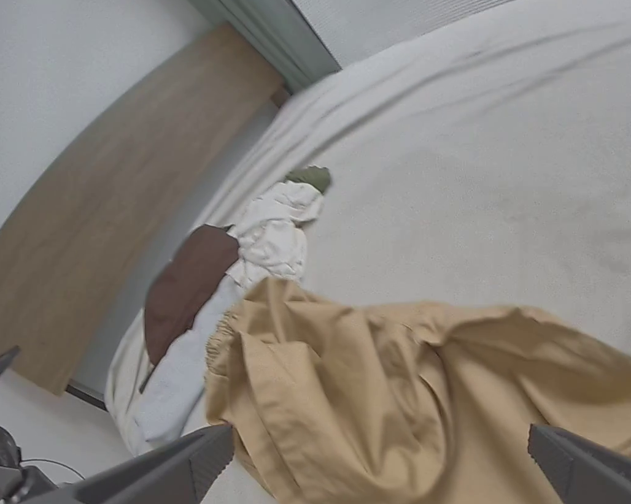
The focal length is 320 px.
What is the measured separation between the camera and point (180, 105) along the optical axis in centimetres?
111.0

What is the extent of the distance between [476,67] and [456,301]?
533 mm

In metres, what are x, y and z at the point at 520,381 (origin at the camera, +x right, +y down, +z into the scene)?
(0.142, 0.091, 0.182)

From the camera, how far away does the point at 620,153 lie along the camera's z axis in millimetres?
230

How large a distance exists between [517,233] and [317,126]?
0.724 meters

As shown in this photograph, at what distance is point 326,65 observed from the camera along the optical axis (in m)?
1.287

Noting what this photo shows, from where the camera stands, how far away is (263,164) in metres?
0.992

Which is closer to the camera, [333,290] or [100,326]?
[333,290]

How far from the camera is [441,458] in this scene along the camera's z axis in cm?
17.9

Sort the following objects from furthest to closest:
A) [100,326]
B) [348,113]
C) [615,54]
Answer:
[100,326] → [348,113] → [615,54]

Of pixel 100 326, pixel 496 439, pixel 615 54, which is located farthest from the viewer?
pixel 100 326

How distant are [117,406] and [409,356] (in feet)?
2.626

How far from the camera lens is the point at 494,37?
0.595 meters

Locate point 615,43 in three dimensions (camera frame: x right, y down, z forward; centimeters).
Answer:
(47.1, -36.4, 32.0)

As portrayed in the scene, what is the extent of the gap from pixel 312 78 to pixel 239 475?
1.459 metres

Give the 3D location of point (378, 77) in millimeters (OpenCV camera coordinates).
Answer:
(170, -520, 868)

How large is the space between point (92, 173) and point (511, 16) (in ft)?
4.212

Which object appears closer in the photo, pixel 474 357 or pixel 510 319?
pixel 510 319

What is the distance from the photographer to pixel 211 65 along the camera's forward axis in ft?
3.922

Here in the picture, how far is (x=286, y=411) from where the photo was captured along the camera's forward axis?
0.208 metres

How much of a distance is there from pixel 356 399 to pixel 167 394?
0.415m

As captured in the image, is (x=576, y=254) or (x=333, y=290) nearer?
(x=576, y=254)

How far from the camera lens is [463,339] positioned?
0.683 ft
